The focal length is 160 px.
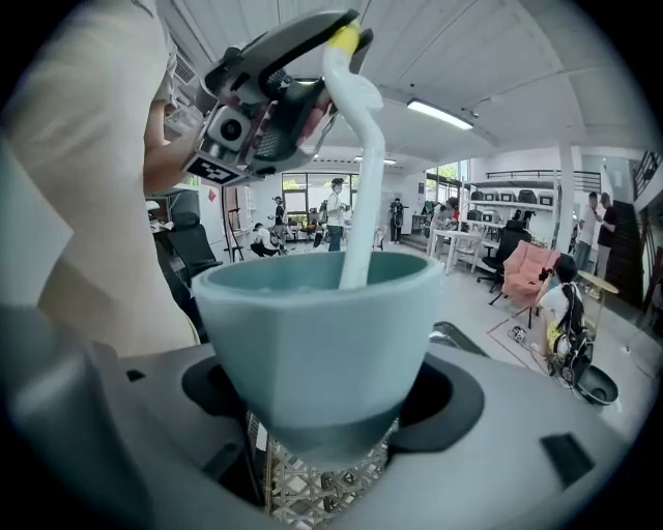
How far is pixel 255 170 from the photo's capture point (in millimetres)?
126

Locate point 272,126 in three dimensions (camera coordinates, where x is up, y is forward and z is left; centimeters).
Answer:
(10.4, 9.4, 4.4)

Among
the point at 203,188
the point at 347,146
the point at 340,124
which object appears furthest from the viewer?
the point at 347,146

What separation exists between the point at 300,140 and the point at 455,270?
368.9 centimetres

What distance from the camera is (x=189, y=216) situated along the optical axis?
1279 millimetres

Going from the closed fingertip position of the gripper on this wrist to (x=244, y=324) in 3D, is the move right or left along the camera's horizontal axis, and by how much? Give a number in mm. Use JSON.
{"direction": "left", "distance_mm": 52}

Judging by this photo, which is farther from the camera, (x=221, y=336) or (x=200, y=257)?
(x=200, y=257)

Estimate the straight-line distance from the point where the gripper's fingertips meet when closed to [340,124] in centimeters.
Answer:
376.2

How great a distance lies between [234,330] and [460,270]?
380.0 centimetres

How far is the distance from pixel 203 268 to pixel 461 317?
2.567 meters

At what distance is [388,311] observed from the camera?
0.316 feet

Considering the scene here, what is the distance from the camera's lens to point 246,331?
97 mm

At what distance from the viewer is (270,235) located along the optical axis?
10.928 feet

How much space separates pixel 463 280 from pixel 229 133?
3304mm

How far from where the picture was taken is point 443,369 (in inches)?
3.93

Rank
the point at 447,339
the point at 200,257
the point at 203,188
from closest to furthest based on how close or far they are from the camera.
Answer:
the point at 447,339 < the point at 200,257 < the point at 203,188

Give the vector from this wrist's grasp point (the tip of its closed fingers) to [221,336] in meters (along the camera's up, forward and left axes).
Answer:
(-0.005, -0.007, 0.077)

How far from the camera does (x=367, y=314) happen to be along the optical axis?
96 mm

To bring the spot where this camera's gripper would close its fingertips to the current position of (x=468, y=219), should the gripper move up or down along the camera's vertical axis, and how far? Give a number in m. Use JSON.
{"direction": "up", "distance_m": 0.965}

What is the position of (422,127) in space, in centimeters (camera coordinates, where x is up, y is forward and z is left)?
(265.9, 224.7, -182.1)

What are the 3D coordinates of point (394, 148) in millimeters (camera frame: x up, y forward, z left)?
(2984, 3400, -1683)

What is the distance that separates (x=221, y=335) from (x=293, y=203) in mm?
5922

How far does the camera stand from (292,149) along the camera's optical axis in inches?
3.88

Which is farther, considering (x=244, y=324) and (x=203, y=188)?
(x=203, y=188)

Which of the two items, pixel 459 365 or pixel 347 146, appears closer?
pixel 459 365

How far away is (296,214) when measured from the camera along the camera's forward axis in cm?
555.0
